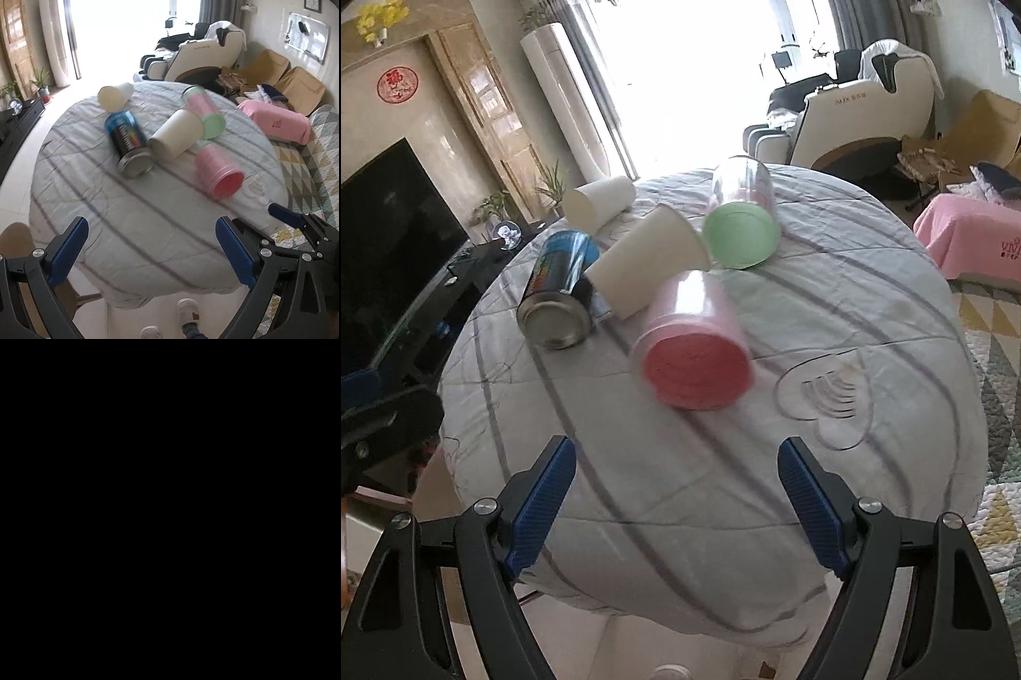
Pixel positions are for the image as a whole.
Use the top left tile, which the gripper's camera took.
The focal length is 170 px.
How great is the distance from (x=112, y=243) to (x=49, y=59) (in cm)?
280.2

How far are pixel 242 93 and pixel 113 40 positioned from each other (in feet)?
7.801

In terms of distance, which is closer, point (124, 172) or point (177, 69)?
point (124, 172)

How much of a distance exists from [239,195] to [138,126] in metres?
0.207

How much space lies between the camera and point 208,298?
0.672 m

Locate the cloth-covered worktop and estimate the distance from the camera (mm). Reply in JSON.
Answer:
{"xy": [154, 236], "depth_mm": 208}

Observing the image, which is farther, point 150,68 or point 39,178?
point 150,68

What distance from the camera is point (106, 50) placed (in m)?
2.245

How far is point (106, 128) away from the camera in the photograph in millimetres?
275

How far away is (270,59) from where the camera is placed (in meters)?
1.313

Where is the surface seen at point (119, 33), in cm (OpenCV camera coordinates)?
(-75.8, -233.6, 200.2)

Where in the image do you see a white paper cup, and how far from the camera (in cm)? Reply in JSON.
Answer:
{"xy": [177, 136], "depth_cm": 26.4}

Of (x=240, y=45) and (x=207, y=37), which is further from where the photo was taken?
(x=207, y=37)

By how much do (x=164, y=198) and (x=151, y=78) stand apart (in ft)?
5.704

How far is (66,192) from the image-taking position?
0.751 feet

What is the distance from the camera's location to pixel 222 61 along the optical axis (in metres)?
1.586

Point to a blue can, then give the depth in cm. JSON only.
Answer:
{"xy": [129, 141], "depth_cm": 23.0}

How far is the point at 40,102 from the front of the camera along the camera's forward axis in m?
1.395

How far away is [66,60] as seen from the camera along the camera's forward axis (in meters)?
1.708

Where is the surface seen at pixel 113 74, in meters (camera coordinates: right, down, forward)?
(-0.852, -1.536, 2.233)

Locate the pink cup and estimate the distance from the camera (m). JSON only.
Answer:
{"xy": [217, 171], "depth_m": 0.224}
